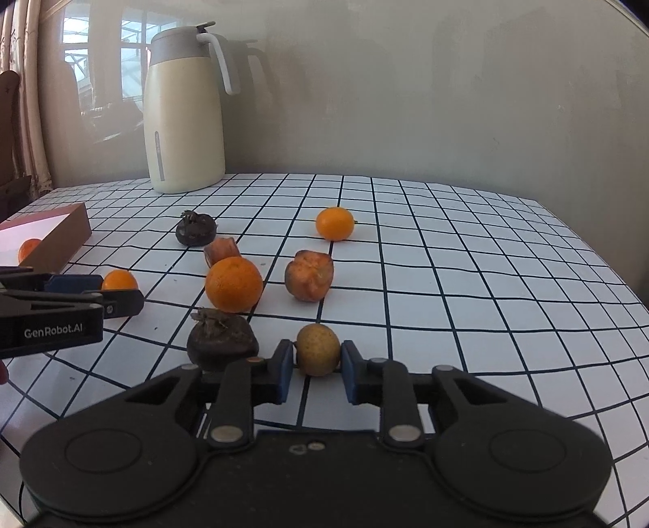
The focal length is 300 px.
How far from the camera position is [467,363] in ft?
0.546

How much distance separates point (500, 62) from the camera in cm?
35.4

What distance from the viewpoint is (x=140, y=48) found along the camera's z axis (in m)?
0.404

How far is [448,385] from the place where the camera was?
0.252 feet

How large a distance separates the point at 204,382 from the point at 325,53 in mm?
515

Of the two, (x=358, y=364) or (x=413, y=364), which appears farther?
(x=413, y=364)

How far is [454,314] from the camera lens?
0.673ft

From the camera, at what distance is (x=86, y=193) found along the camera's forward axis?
1.584 feet

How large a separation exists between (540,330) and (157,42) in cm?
58.0

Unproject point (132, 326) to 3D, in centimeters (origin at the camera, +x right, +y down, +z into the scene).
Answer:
(-13.5, 3.7, 18.9)

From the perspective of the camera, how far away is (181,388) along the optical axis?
7.4 cm

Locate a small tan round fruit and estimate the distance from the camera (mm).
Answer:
(318, 349), 135 mm

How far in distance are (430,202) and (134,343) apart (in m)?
0.394

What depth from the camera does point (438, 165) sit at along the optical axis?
0.481 metres

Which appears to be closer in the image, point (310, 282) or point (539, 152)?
point (310, 282)

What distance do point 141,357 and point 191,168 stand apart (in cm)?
33.5

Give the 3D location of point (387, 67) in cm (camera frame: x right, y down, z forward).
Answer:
(11.5, -34.4, 40.4)

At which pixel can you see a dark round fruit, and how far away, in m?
[222,343], 0.153 m

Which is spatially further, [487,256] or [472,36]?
[472,36]
